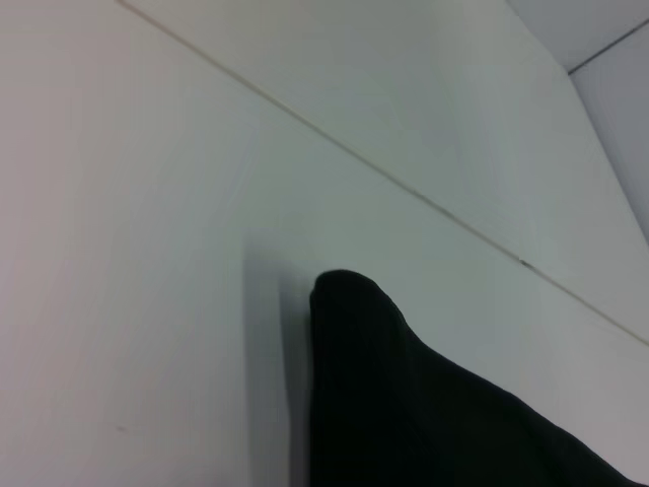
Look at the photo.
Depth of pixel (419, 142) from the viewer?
approx. 44.1 cm
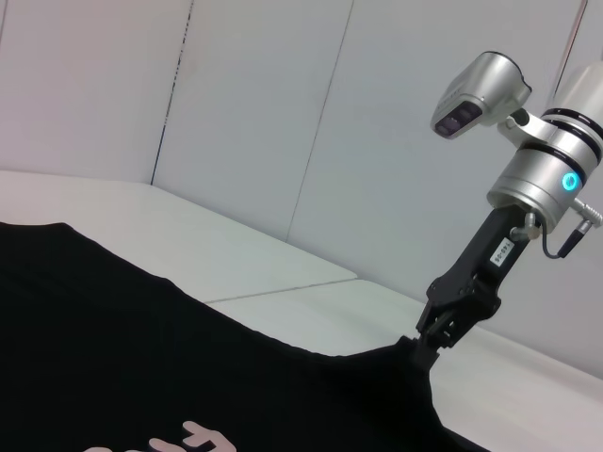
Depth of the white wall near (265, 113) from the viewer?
approx. 113.2 cm
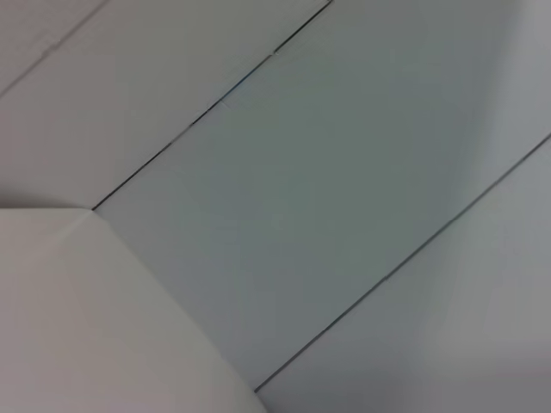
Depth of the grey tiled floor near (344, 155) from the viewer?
approx. 84.5 cm
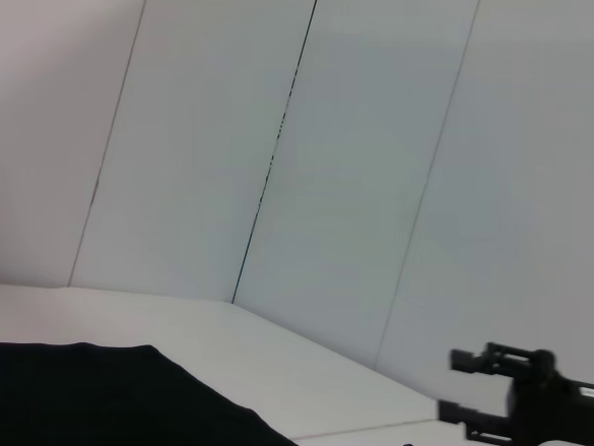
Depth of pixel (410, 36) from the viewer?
approx. 116.7 cm
